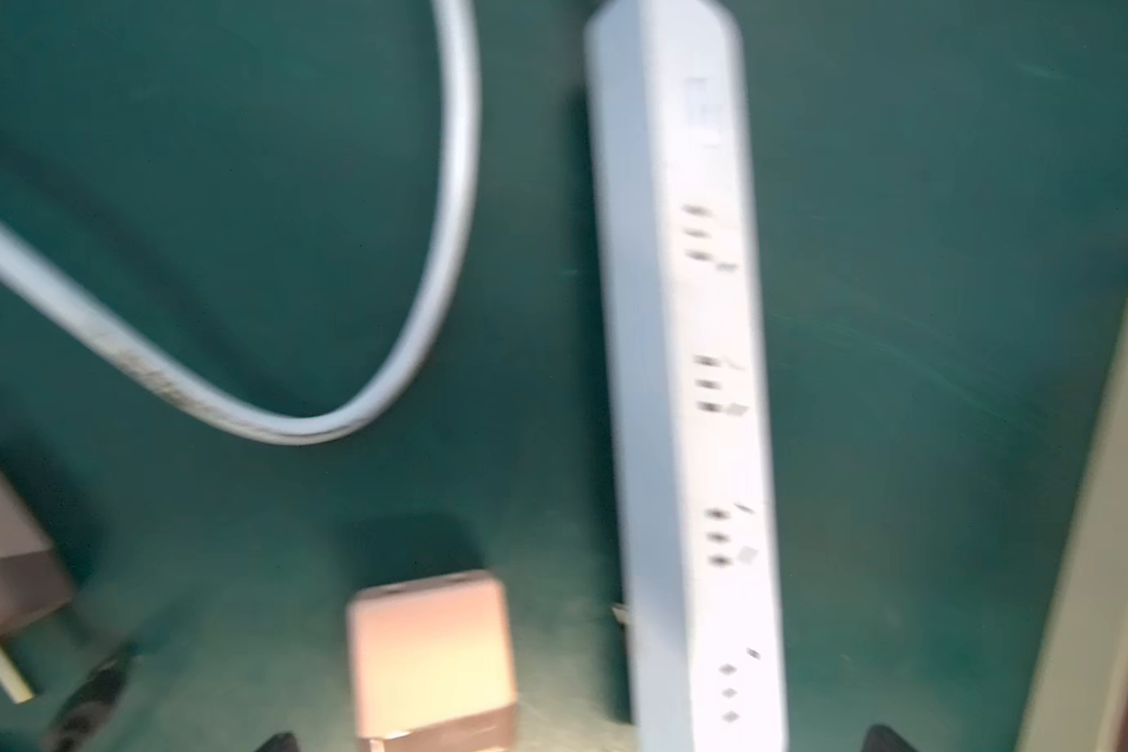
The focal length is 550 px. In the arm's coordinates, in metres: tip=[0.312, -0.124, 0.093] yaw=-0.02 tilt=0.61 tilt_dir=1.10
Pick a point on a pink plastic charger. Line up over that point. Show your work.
Pink plastic charger: pixel (430, 686)
Going straight down, the gripper lands at: (515, 640)
Gap right in the image ≈ -0.023 m
Gap up in the image ≈ -0.008 m
Image right, in the arm's axes = (cos(yaw), sin(yaw)) = (cos(-0.02), sin(-0.02)) = (1.000, -0.020)
Image up, in the arm's axes = (-sin(yaw), cos(yaw)) = (0.020, 1.000)
Move = gap right · image right + gap up · image up = -0.023 · (1.000, -0.020) + (-0.008) · (0.020, 1.000) = (-0.023, -0.008) m
Target = tip + move = (0.312, -0.124) + (-0.023, -0.008) = (0.289, -0.132) m
Length of the move = √((-0.023)² + (-0.008)²) = 0.024 m
Lined up already (within 0.02 m)? 0.024 ≥ 0.02, so no
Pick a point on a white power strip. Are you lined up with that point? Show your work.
White power strip: pixel (686, 448)
Going straight down, the gripper lands at: (515, 640)
Gap right in the image ≈ 0.048 m
Gap up in the image ≈ 0.049 m
Image right, in the arm's axes = (cos(yaw), sin(yaw)) = (cos(-0.02), sin(-0.02)) = (1.000, -0.020)
Image up, in the arm's axes = (-sin(yaw), cos(yaw)) = (0.020, 1.000)
Move = gap right · image right + gap up · image up = 0.048 · (1.000, -0.020) + 0.049 · (0.020, 1.000) = (0.049, 0.048) m
Target = tip + move = (0.312, -0.124) + (0.049, 0.048) = (0.361, -0.076) m
Length of the move = √(0.049² + 0.048²) = 0.069 m
Lined up (within 0.02 m)? 0.069 ≥ 0.02, so no
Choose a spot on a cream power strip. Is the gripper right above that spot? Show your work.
Cream power strip: pixel (1107, 576)
Going straight down, the gripper lands at: (515, 640)
Gap right in the image ≈ 0.250 m
Gap up in the image ≈ 0.002 m
Image right, in the arm's axes = (cos(yaw), sin(yaw)) = (cos(-0.02), sin(-0.02)) = (1.000, -0.020)
Image up, in the arm's axes = (-sin(yaw), cos(yaw)) = (0.020, 1.000)
Move = gap right · image right + gap up · image up = 0.250 · (1.000, -0.020) + 0.002 · (0.020, 1.000) = (0.250, -0.003) m
Target = tip + move = (0.312, -0.124) + (0.250, -0.003) = (0.562, -0.127) m
Length of the move = √(0.250² + (-0.003)²) = 0.250 m
Lined up (within 0.02 m)? 0.250 ≥ 0.02, so no
